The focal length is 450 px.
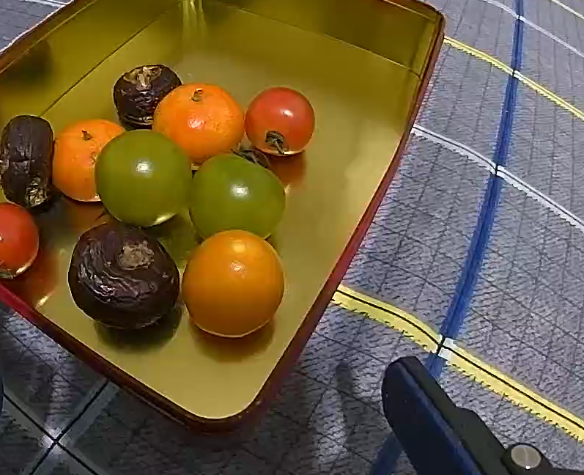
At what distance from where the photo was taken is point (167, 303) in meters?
0.15

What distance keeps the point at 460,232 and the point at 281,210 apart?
9.0 centimetres

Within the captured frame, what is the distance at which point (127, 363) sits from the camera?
0.15 metres

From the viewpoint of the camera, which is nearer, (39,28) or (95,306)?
(95,306)

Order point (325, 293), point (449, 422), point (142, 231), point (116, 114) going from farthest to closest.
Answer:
1. point (116, 114)
2. point (142, 231)
3. point (325, 293)
4. point (449, 422)

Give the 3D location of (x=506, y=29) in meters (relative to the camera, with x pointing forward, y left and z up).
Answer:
(0.319, -0.189, 0.167)

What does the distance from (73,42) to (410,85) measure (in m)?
0.19

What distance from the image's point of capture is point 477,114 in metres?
0.25

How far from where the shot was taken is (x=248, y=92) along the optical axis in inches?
9.21

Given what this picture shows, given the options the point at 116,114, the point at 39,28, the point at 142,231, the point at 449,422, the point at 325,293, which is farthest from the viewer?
the point at 116,114

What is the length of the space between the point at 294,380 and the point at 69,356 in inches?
3.33

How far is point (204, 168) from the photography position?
0.535 feet

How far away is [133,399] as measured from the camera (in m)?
0.15

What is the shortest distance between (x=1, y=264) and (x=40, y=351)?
0.121ft

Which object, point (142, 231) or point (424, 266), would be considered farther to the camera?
point (424, 266)

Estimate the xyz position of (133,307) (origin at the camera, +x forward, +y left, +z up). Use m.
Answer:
(0.142, 0.052, -0.024)

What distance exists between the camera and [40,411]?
0.14 metres

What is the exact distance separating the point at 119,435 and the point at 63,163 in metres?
0.11

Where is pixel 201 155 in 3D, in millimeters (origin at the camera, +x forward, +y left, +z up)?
(183, 37, 34)

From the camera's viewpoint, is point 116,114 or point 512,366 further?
point 116,114

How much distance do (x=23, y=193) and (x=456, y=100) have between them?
0.786 feet

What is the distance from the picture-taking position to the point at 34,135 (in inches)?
6.12

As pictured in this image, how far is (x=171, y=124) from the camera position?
0.589 ft
